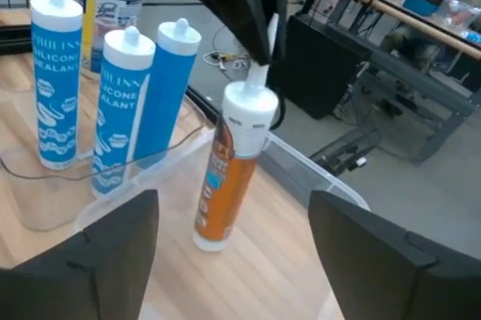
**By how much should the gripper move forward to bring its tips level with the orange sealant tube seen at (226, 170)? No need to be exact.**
approx. 189 millimetres

